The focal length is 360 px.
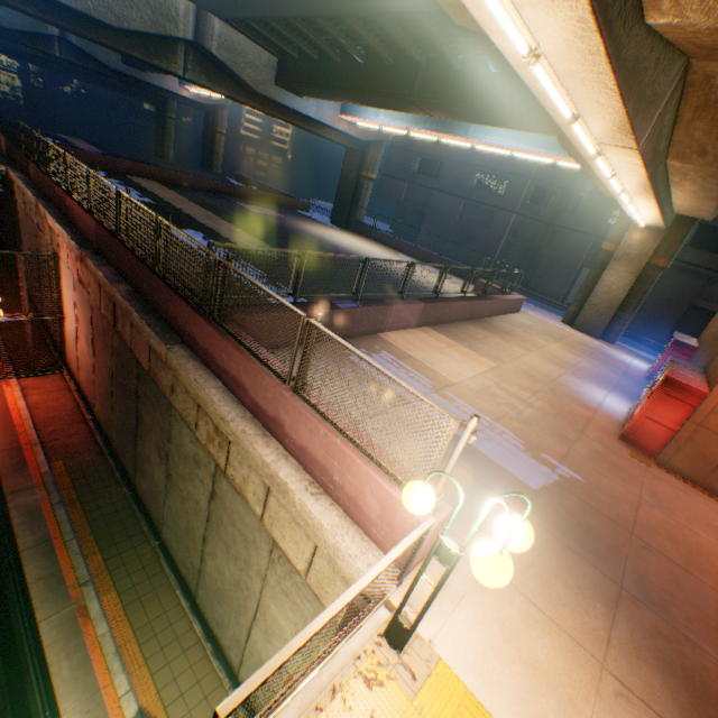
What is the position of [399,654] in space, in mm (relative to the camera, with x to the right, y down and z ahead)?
(409, 2953, 3586)

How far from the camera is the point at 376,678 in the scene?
3350 millimetres

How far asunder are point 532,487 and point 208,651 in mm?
8076

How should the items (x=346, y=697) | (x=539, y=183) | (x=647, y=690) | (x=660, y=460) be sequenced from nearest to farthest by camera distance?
(x=346, y=697) → (x=647, y=690) → (x=660, y=460) → (x=539, y=183)

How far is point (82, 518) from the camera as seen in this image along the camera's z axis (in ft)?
32.7

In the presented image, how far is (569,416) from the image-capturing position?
9.93m

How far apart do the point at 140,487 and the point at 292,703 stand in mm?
9524

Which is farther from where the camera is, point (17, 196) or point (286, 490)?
point (17, 196)

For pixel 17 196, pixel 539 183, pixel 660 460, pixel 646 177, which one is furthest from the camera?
pixel 539 183

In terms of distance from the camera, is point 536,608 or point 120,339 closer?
point 536,608

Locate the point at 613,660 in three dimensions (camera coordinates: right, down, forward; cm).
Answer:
(294, 349, 416)

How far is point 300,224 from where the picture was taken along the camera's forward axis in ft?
89.1

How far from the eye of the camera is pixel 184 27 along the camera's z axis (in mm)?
17203

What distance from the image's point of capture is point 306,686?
3.23 metres

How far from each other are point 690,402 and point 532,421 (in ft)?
11.7

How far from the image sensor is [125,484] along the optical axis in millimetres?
11156

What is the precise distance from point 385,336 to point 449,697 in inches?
352

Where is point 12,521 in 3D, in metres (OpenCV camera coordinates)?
(-9.57, 4.48, 9.92)

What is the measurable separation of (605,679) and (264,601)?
16.9 ft

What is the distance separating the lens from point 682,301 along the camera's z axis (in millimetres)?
26578

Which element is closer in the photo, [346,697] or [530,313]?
[346,697]

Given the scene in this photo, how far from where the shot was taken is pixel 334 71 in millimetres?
18172

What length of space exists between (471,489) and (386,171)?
42800 mm
